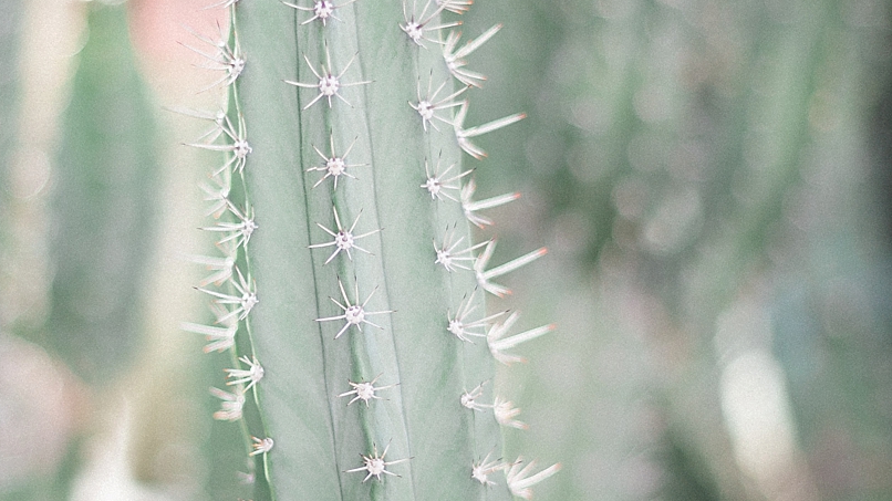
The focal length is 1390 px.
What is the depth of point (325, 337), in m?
0.730
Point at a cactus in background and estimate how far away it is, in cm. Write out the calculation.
Pixel: (103, 206)
Edges: (93, 384), (113, 8)
Size in the image = sqrt((113 - 93)^2 + (384 - 8)^2) = 377 px
Physical size: about 33.0 cm
Depth = focal length * physical size / size in the image = 1390 * 33.0 / 377 = 121.7 cm
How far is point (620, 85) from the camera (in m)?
1.244
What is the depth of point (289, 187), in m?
0.729
